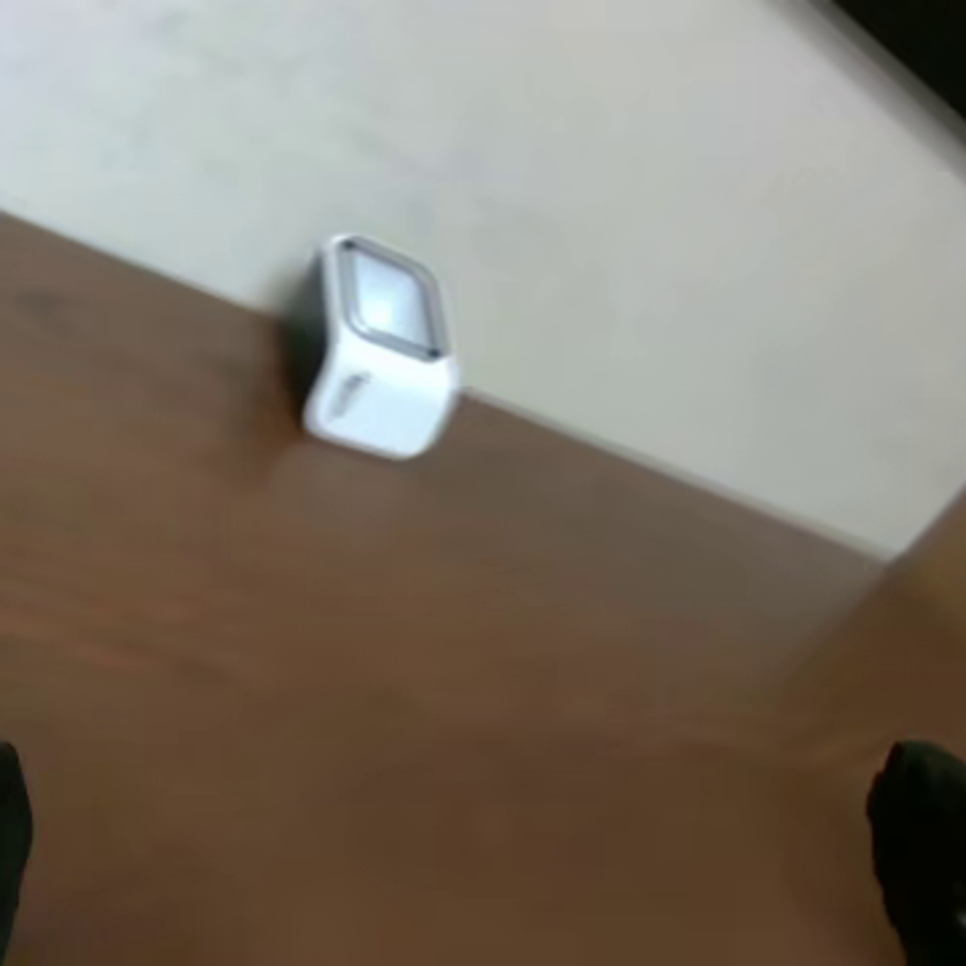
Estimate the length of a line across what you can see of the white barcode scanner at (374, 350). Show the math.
Physical span ~ 14.2 cm
Endpoints: (366, 240), (382, 454)
Span in pixels = sqrt((382 - 366)**2 + (454 - 240)**2) = 215 px
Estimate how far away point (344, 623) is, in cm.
40.6
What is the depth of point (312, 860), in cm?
29.9
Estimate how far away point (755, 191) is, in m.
0.69
